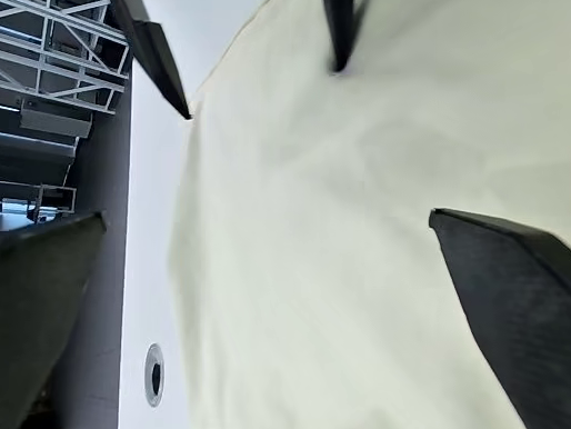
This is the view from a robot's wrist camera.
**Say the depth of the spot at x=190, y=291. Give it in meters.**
0.336 meters

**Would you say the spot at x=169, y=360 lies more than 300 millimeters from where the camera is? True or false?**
true

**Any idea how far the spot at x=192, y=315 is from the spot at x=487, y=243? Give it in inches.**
11.9 inches

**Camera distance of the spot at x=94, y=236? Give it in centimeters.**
9.2 centimeters

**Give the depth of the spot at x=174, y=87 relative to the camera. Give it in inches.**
8.0 inches

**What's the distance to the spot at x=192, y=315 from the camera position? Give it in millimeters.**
326 millimeters

